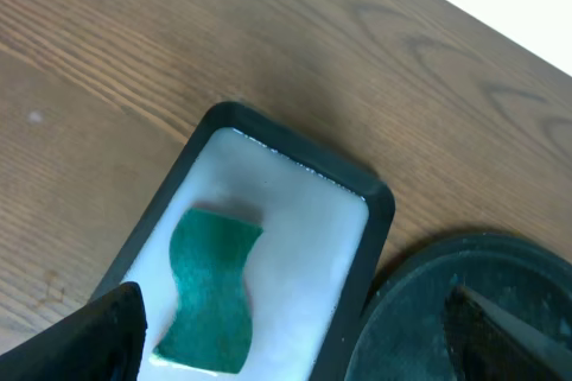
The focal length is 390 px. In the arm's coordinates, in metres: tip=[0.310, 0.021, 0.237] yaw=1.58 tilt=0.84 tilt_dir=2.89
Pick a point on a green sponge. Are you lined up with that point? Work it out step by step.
Green sponge: at (209, 335)
Going straight down, the gripper lands at: (210, 305)
Error right in the picture: about 0.002 m
Error up in the picture: about -0.021 m
Picture right, in the arm's axes = (cos(yaw), sin(yaw)) = (cos(1.58), sin(1.58)) = (-0.009, 1.000)
Picture up, in the arm's axes = (-sin(yaw), cos(yaw)) = (-1.000, -0.009)
Move = error right * picture right + error up * picture up = 0.002 * (-0.009, 1.000) + (-0.021) * (-1.000, -0.009) = (0.021, 0.002) m
Goal = tip + move = (0.310, 0.021) + (0.021, 0.002) = (0.331, 0.023) m
Distance to move = sqrt(0.021^2 + 0.002^2) = 0.021 m
Lined up (within 0.02 m)? 0.021 >= 0.02, so no
